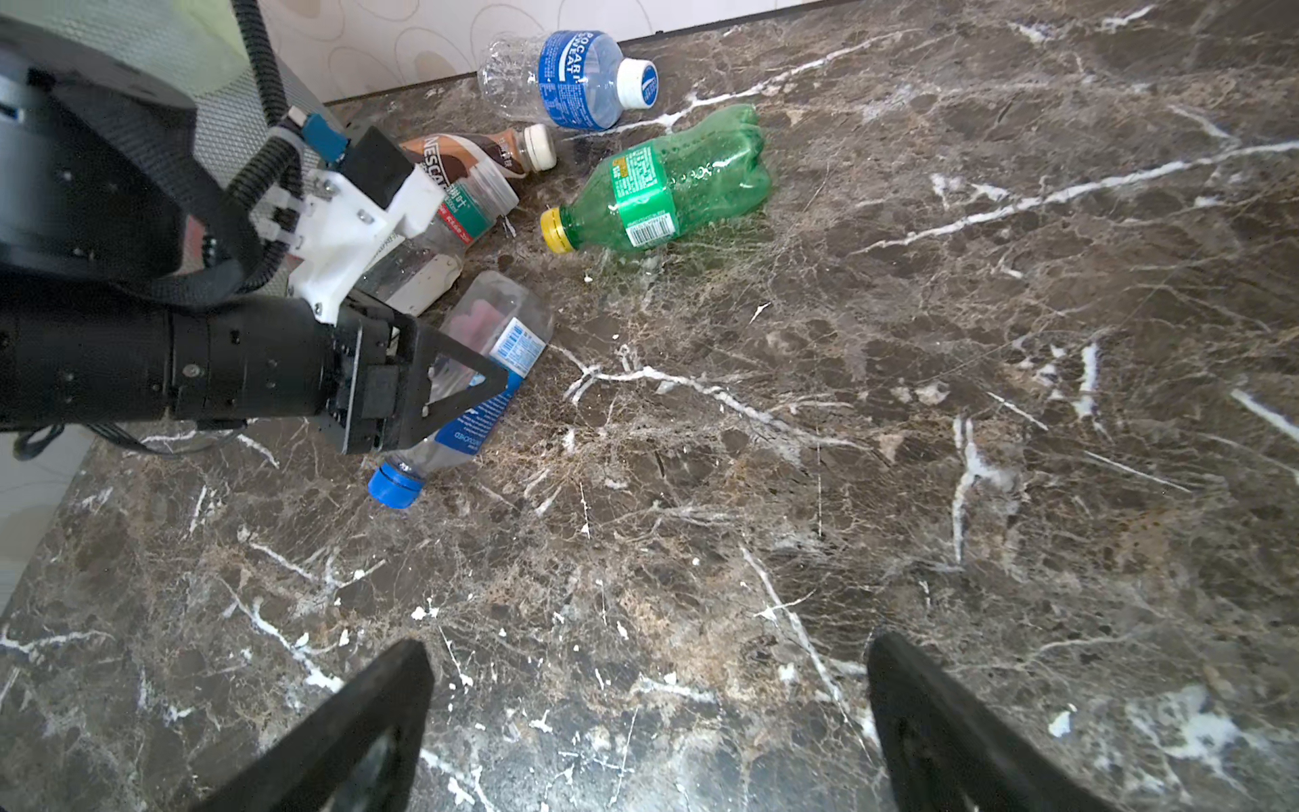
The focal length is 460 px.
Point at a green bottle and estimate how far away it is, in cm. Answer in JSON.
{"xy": [692, 178], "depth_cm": 28.8}
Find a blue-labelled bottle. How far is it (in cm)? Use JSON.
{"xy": [498, 319], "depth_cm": 31.0}
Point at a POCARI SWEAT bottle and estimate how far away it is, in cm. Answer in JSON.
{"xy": [565, 77], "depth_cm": 35.5}
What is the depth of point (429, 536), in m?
0.32
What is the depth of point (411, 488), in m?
0.31
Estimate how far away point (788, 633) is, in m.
0.24
